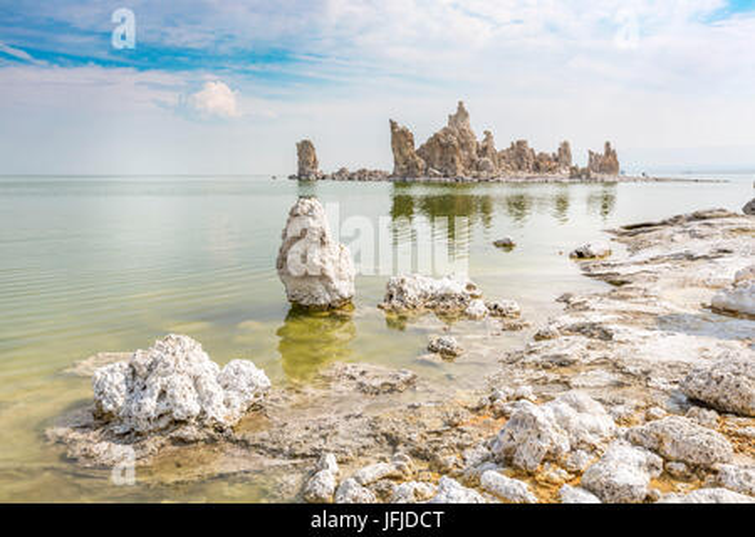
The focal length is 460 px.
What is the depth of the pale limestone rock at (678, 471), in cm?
513.9
